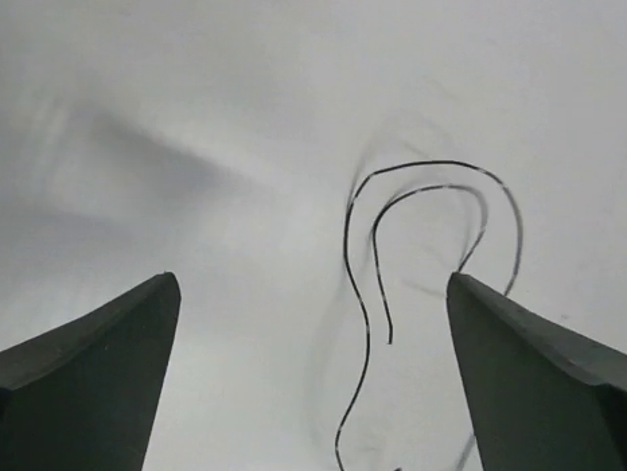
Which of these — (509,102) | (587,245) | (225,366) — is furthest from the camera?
(587,245)

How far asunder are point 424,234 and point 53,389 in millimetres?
205

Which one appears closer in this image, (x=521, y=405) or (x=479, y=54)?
(x=521, y=405)

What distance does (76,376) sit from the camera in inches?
3.51

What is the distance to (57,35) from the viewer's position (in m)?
0.157

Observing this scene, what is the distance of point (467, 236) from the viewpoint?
0.920 feet

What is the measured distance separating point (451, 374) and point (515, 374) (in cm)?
21.1

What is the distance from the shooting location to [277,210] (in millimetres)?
213

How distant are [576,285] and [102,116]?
1.036ft

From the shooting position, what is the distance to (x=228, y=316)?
0.212 metres

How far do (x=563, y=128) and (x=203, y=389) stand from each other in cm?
24.4

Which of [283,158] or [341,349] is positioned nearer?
[283,158]

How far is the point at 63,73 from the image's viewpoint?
0.160m

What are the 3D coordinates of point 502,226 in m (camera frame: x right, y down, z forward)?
(0.106, -0.005, 0.294)

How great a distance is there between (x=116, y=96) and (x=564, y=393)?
15.2cm

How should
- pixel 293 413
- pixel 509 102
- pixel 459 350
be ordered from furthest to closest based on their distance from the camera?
pixel 509 102 → pixel 293 413 → pixel 459 350

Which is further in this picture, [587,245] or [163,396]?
[587,245]

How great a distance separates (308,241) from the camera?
225mm

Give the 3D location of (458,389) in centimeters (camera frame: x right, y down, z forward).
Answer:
(8.5, 9.0, 30.9)

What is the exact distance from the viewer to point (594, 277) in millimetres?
364

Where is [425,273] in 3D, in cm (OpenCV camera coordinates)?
(5.7, 1.9, 26.9)

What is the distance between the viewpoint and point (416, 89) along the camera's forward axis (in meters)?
0.237

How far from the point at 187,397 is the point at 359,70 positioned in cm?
15.0
